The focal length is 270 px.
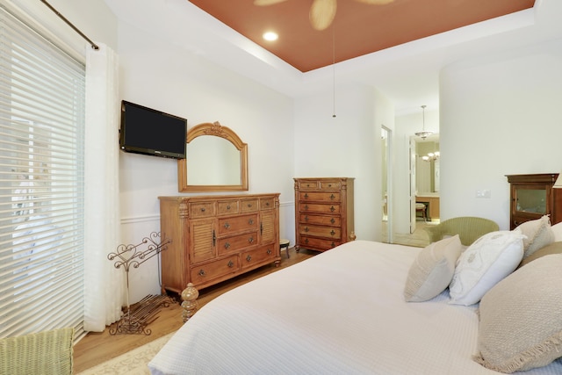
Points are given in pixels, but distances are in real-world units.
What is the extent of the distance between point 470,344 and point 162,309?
2.42m

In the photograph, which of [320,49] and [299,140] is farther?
[299,140]

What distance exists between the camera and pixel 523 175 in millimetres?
2732

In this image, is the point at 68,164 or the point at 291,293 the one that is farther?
the point at 68,164

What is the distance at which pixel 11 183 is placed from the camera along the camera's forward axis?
60.3 inches

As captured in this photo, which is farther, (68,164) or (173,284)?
(173,284)

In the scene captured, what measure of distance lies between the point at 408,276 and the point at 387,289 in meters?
0.13

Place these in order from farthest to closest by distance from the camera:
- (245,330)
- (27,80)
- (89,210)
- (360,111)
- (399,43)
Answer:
(360,111)
(399,43)
(89,210)
(27,80)
(245,330)

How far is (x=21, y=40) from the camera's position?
62.6 inches

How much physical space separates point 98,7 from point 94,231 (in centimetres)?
184

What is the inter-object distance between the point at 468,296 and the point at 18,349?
1.84 meters

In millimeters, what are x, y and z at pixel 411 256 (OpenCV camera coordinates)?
(954, 507, 1962)

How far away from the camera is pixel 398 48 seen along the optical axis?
11.0ft

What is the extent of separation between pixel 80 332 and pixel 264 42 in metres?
3.38

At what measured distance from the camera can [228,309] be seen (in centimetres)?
118

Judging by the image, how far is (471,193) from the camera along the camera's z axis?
3375mm

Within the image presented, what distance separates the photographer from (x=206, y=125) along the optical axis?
10.8ft

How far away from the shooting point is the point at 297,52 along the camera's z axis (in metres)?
3.50

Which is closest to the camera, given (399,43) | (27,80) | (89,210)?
(27,80)

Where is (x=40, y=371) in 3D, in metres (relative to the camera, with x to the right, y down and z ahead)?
(-0.90, 0.68, 1.00)

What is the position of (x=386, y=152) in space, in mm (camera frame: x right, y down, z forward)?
(2207, -733, 5594)

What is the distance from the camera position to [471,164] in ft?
11.0

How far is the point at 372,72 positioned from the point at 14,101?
3.78 meters
